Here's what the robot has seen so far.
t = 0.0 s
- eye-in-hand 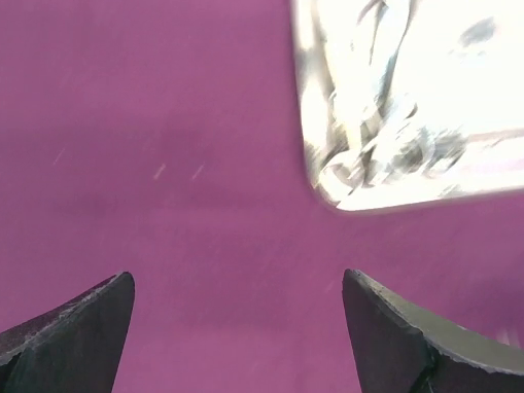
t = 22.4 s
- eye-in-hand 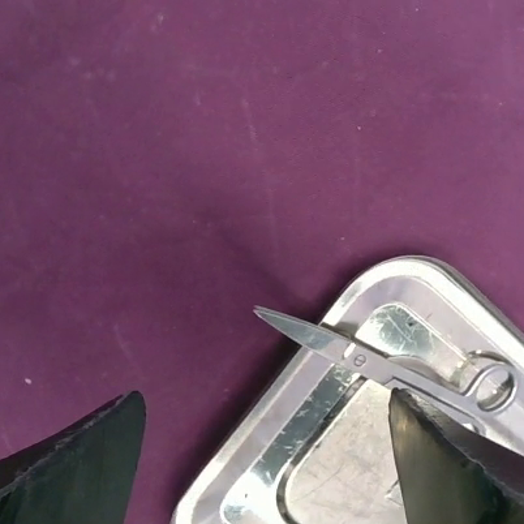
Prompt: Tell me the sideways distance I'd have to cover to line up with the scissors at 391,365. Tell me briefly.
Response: Close to 1.9 inches right.

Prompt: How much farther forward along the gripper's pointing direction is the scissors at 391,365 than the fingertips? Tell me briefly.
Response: About 1.7 inches.

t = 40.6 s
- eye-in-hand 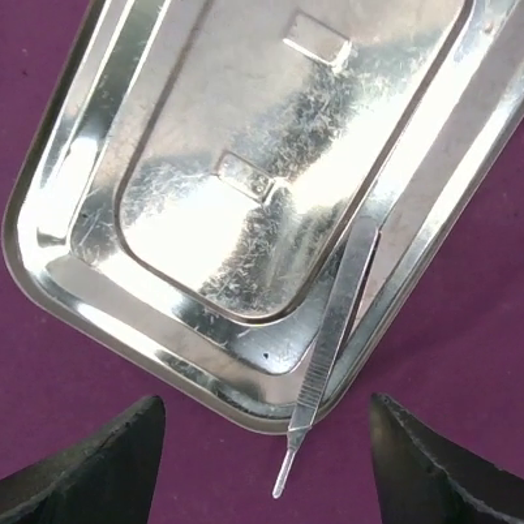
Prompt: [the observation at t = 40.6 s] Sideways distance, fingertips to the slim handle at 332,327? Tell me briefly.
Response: About 1.0 inches right, I think.

